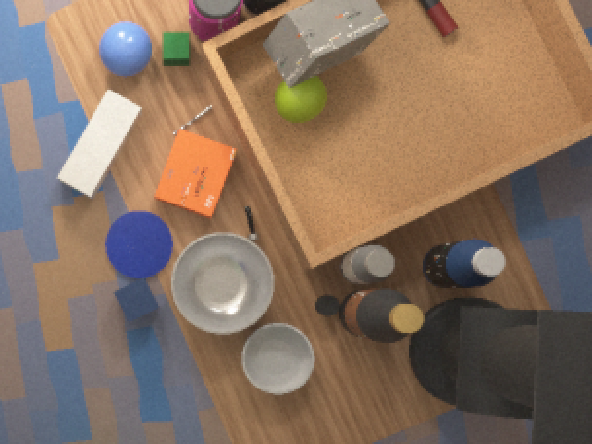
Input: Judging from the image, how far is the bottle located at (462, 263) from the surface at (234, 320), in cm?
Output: ~27.8 centimetres
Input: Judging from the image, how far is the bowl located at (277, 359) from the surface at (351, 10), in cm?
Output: ~42.9 centimetres
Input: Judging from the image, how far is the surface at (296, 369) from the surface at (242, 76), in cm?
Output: ~37.7 centimetres
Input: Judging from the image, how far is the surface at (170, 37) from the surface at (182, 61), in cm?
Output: ~3.2 centimetres
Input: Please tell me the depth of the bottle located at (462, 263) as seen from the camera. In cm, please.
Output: ~109.1 centimetres
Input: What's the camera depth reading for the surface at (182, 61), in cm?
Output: ~118.3 centimetres
